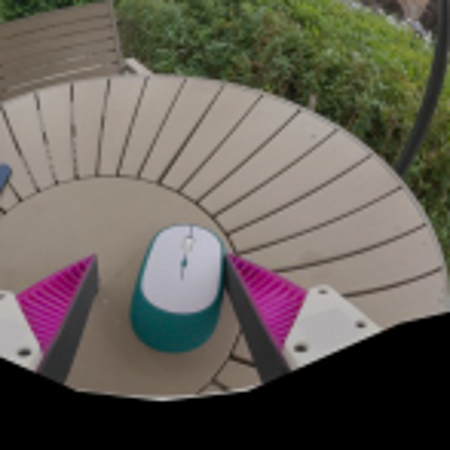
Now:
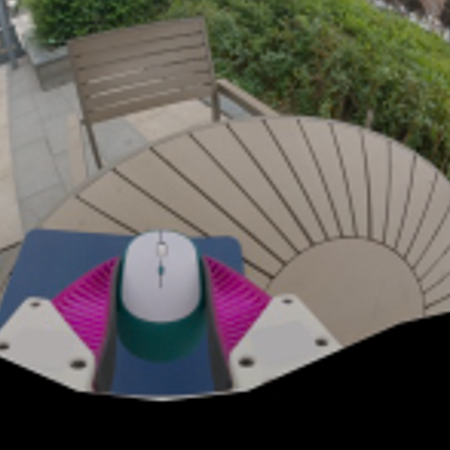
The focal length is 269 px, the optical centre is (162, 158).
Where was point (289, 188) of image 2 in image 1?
[93, 129]
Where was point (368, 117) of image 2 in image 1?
[311, 102]
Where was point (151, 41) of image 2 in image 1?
[62, 24]
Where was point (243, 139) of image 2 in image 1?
[80, 93]
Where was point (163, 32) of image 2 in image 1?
[74, 15]
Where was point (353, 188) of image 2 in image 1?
[173, 130]
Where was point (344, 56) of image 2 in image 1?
[287, 42]
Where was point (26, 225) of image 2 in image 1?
out of view
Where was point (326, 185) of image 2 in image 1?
[137, 127]
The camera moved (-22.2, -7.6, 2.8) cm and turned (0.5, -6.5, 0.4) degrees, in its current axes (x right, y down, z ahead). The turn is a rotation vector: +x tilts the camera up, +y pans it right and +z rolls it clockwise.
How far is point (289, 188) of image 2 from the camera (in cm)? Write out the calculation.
In image 1: (93, 129)
Lens distortion: too large to triangulate
Depth ~ 33.1 cm
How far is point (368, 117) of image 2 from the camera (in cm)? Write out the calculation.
In image 1: (311, 102)
Lens distortion: too large to triangulate
Depth ~ 124.1 cm
